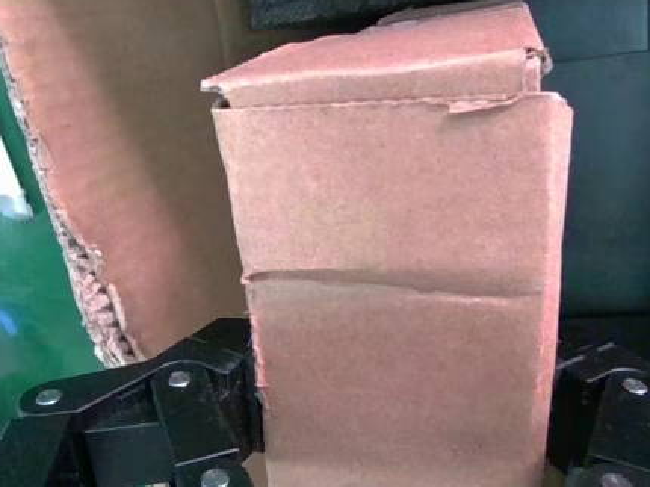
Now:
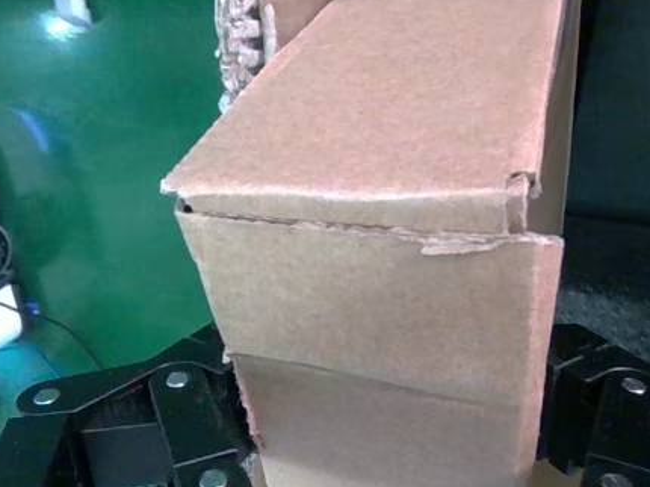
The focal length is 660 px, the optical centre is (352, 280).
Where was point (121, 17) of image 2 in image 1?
hidden
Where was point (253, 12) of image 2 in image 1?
[98, 294]
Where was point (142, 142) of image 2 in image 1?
hidden
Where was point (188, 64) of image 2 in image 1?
hidden
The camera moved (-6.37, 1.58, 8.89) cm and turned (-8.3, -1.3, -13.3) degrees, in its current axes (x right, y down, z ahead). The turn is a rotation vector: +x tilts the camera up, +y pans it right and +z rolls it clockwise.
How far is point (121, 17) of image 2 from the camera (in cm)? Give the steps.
Match in image 1: hidden, so can't triangulate
Depth by eye ≈ 121.6 cm
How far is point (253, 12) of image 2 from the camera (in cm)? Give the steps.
Match in image 1: (98, 294)
Lens distortion: small
Without the rotation = (98, 294) rotated by (8.3, 1.3, 13.3) degrees = (126, 141)
Shift in y = 141 − 12 = 129 px
Pixels from centre = 141 − 280 = -139 px
Depth = (focal length × move down − pixels from centre × move ahead) ÷ shift = (660 × 1.58 − (-139) × 8.89) ÷ 129 = (1042.8 − (-1235.71)) ÷ 129 = 2278.51 ÷ 129 = 17.7 cm
